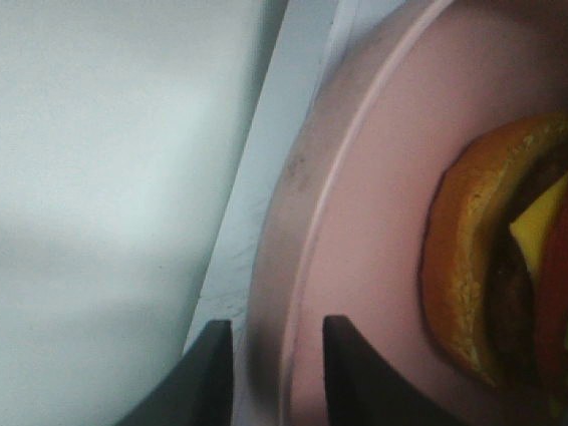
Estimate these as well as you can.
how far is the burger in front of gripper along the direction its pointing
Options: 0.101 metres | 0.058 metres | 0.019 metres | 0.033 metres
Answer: 0.058 metres
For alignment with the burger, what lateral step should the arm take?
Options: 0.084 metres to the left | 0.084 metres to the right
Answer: 0.084 metres to the right
